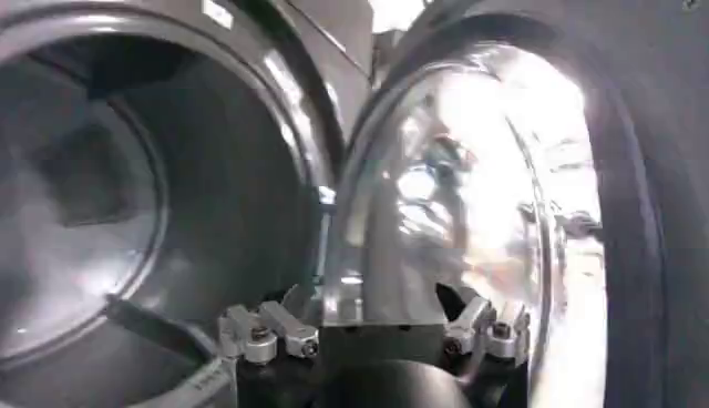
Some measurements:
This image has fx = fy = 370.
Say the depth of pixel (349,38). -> approx. 0.61 metres
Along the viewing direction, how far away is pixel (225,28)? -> approx. 0.41 metres
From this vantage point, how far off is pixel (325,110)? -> approx. 0.55 metres
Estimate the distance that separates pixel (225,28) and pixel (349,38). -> approx. 0.26 metres
